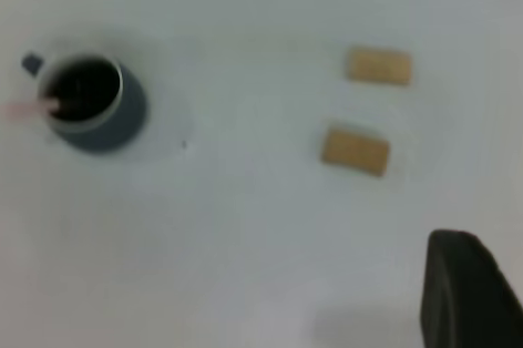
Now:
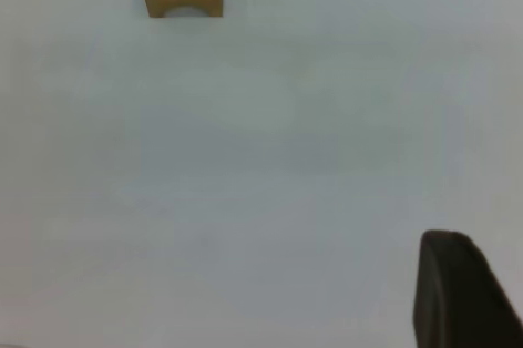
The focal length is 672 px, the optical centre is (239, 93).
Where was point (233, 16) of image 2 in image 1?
[391, 178]
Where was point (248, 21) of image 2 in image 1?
[402, 189]
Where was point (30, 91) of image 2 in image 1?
[212, 205]
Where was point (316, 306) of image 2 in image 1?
out of view
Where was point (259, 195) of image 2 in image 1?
out of view
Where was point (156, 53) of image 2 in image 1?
[318, 198]
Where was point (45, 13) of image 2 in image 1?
[235, 134]
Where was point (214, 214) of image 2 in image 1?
out of view
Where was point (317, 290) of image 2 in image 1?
out of view
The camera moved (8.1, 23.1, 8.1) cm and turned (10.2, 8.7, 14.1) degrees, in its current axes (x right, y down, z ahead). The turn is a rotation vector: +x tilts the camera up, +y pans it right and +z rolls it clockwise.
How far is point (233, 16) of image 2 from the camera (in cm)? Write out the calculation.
Same point in image 1: (391, 178)
Lens distortion: small
With the camera's turn undone = (391, 178) rotated by (-10.2, -8.7, -14.1) degrees = (322, 271)
Parallax in y = 271 − 16 = 255 px
Pixels from centre = 271 − 93 = 178 px
Depth = (focal length × move down − pixels from centre × move ahead) / parallax = (672 × 23.1 − 178 × 8.1) / 255 = (15523.2 − 1441.8) / 255 = 14081.4 / 255 = 55.2 cm
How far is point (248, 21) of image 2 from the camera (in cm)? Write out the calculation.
Same point in image 1: (402, 189)
Lens distortion: small
With the camera's turn undone = (402, 189) rotated by (-10.2, -8.7, -14.1) degrees = (335, 279)
Parallax in y = 279 − 21 = 258 px
Pixels from centre = 279 − 93 = 186 px
Depth = (focal length × move down − pixels from centre × move ahead) / parallax = (672 × 23.1 − 186 × 8.1) / 258 = (15523.2 − 1506.6) / 258 = 14016.6 / 258 = 54.3 cm
